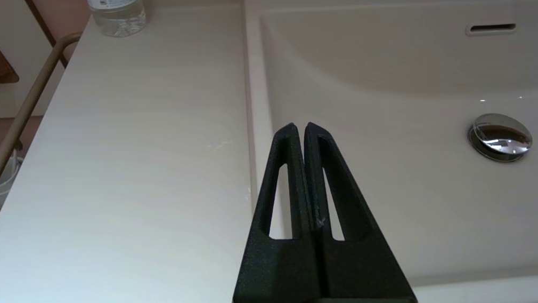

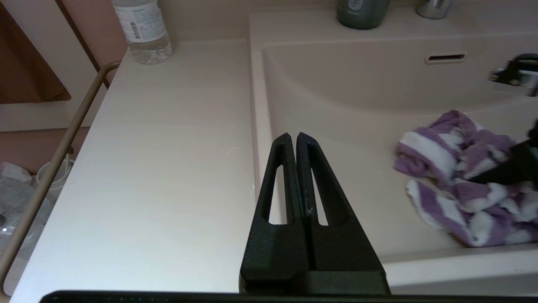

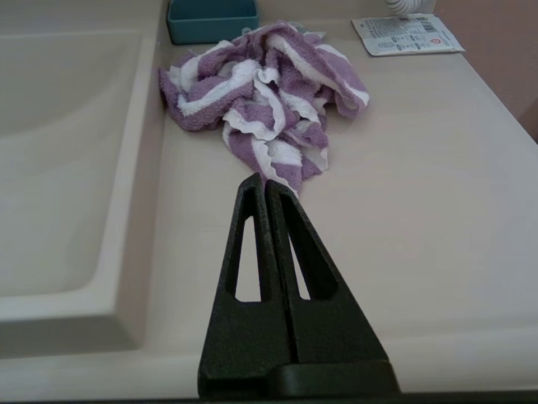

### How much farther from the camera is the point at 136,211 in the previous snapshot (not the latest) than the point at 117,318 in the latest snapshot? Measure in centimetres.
8.1

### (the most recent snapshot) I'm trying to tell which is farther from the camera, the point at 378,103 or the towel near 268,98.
point at 378,103

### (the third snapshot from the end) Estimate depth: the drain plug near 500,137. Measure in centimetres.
41.1

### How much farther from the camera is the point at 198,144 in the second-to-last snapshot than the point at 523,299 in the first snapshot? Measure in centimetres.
14.8

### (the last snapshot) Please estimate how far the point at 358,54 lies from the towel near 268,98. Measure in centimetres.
18.4

